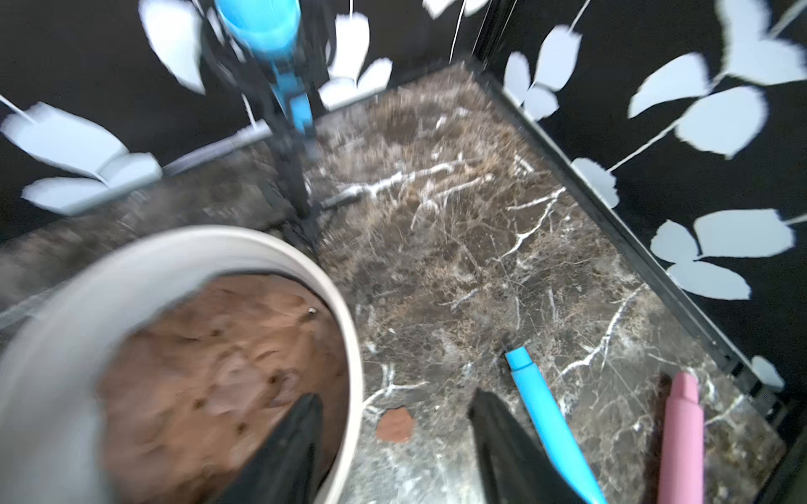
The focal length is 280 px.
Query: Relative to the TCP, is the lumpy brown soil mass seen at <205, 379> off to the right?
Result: No
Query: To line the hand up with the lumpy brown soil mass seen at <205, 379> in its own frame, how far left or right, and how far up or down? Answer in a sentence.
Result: To line the gripper up with the lumpy brown soil mass seen at <205, 379> in its own frame, it should move 146 millimetres to the left and 97 millimetres down.
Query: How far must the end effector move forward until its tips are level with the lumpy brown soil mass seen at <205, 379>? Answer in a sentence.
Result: The axial distance from the jaws to the lumpy brown soil mass seen at <205, 379> is 88 millimetres.
